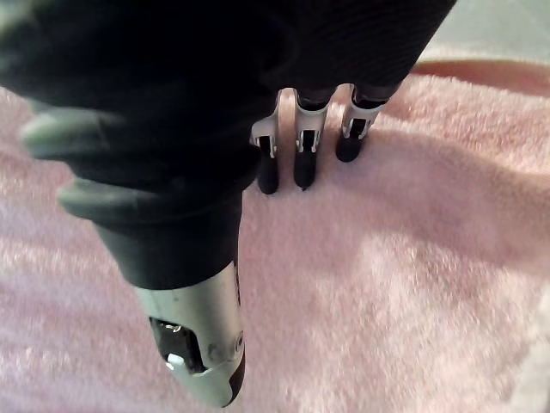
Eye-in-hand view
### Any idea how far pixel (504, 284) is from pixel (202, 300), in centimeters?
~18 cm

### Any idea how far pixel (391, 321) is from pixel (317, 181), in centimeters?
~10 cm

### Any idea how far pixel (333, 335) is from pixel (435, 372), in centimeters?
~6 cm

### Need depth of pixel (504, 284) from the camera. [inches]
~6 in

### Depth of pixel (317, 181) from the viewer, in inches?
~7 in

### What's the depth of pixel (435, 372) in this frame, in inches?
~6 in

